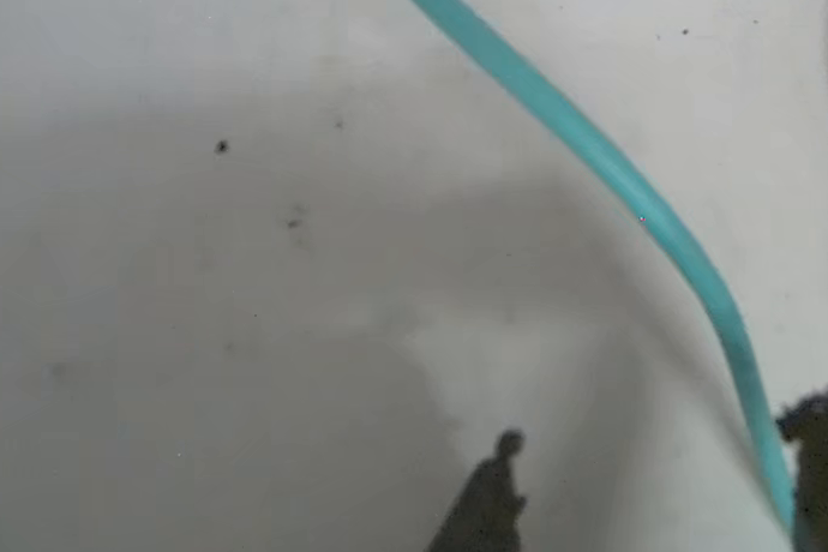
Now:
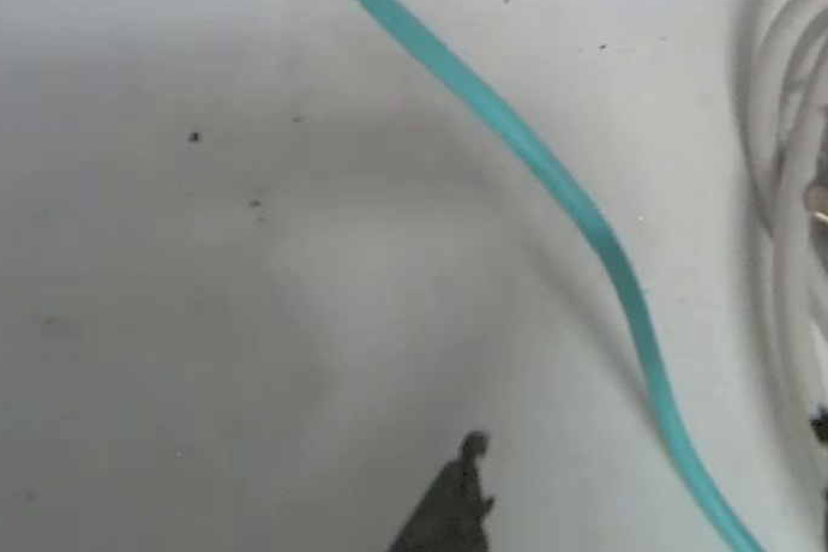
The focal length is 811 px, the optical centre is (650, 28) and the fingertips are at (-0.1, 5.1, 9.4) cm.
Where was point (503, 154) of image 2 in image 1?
[572, 165]
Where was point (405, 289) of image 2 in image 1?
[466, 317]
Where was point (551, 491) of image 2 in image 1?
out of view
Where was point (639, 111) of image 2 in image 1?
[727, 106]
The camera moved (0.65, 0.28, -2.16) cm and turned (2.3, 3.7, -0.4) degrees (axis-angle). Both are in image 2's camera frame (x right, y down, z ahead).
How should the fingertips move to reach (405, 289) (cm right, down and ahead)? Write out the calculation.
In image 1: (466, 317)
Lens distortion: small
With the camera's turn undone = (466, 317) rotated by (-2.3, -3.7, 0.4) degrees = (404, 358)
Parallax in y = 358 - 289 = 69 px
Pixels from centre = 358 - 28 = 330 px
Depth = (focal length × move down - pixels from centre × move ahead) / parallax = (811 × 0.28 - 330 × (-2.16)) / 69 = (227.08 - (-712.8)) / 69 = 939.88 / 69 = 13.6 cm
Right of the camera ≈ -4.1 cm
Down from the camera ≈ 4.1 cm
From the fingertips = (right, down, depth) - fingertips = (-4.1, 4.1, 13.6) - (-0.1, 5.1, 9.4) = (-4.0, -1.0, 4.2) cm
Between the fingers? no
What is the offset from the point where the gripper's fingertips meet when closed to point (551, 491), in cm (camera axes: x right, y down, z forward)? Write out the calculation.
In image 1: out of view, so can't triangulate
Depth ≈ 12.7 cm
Right of the camera ≈ -1.6 cm
Down from the camera ≈ 6.8 cm
From the fingertips = (right, down, depth) - fingertips = (-1.6, 6.8, 12.7) - (-0.1, 5.1, 9.4) = (-1.5, 1.7, 3.3) cm
Between the fingers? no
